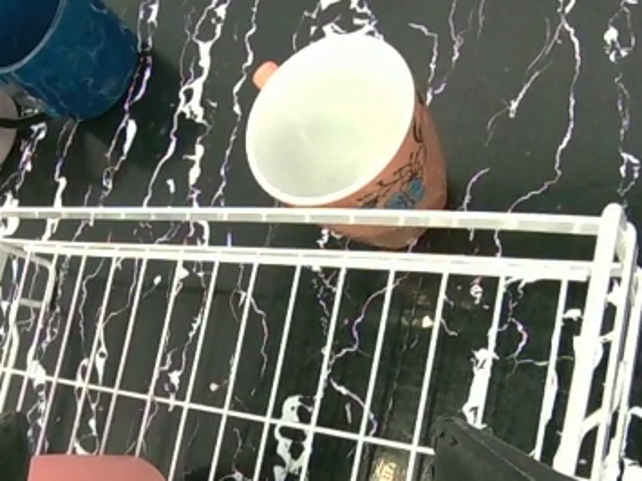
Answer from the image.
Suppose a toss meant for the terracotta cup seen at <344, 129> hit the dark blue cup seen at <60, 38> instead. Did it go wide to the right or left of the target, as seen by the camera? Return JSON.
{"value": "left"}
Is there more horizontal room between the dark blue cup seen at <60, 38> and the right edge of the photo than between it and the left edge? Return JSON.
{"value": "yes"}
